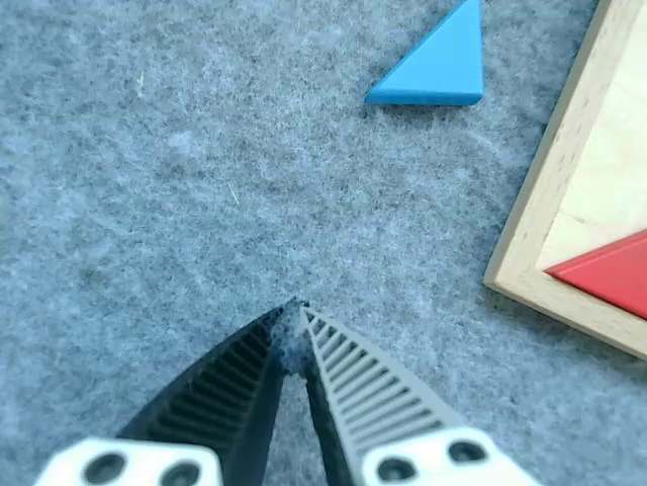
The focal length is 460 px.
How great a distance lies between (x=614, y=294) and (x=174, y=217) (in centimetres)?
12.6

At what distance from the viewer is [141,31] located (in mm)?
134

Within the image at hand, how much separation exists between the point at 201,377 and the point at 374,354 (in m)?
0.04

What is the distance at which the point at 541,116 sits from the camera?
0.461 feet

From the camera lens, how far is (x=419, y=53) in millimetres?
130

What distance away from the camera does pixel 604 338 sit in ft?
0.42

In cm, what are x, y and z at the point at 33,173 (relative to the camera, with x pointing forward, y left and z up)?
(12.8, 8.1, 2.0)

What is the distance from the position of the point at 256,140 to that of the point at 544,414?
0.12 meters

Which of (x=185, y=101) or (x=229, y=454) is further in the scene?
(x=185, y=101)

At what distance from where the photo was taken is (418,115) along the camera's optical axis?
0.14 metres

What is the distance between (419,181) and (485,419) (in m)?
0.07

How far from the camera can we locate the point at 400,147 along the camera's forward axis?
0.14 m

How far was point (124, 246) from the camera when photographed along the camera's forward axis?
128 millimetres

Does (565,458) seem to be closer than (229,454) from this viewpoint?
No

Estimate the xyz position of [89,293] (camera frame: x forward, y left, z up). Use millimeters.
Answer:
(126, 65, -13)

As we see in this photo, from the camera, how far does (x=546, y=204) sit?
13.0cm

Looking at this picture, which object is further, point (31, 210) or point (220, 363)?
point (31, 210)

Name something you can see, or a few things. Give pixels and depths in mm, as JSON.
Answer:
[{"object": "blue triangle", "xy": [437, 66], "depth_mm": 131}]
